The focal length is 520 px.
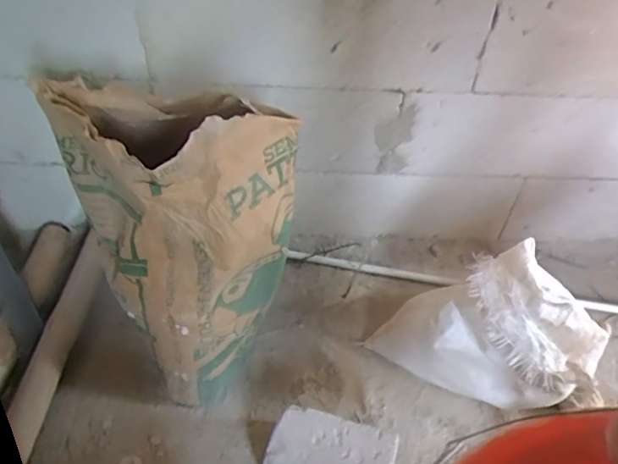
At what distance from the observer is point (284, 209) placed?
2.559 ft

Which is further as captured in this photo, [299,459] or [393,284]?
[393,284]

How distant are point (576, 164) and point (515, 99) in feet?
0.742

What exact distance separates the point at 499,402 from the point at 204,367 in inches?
20.30

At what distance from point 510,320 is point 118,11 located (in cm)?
86.4

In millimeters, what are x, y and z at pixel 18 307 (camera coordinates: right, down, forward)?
(-533, 139, 944)

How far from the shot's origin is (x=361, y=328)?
105.6 centimetres

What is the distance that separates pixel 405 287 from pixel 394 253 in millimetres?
93

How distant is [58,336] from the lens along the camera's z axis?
0.923 meters

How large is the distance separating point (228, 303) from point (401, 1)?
0.551m

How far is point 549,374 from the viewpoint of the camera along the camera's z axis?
0.819 meters

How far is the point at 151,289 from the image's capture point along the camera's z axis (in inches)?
30.67

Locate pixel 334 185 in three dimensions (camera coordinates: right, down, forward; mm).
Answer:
(55, -99, 1088)

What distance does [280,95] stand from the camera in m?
0.915

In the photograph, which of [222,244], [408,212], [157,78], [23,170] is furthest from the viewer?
[408,212]

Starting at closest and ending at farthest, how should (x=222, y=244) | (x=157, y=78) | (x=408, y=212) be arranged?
(x=222, y=244) → (x=157, y=78) → (x=408, y=212)

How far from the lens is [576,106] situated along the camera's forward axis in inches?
37.98

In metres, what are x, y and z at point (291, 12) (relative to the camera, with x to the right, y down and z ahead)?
(-0.027, -0.348, 0.816)

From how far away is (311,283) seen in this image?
1.118m

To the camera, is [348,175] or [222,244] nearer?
[222,244]

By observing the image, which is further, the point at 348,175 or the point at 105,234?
the point at 348,175

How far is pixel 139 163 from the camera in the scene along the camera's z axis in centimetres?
61.9

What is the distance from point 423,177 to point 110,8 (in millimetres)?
681
